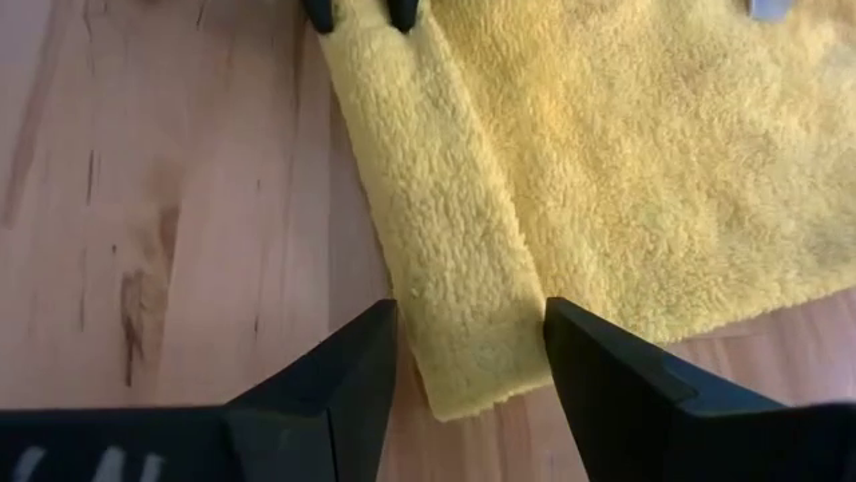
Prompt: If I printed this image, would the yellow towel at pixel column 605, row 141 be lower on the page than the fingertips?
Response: No

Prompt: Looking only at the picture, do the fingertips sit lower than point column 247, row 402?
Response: No

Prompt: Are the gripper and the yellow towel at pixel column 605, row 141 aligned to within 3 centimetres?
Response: No

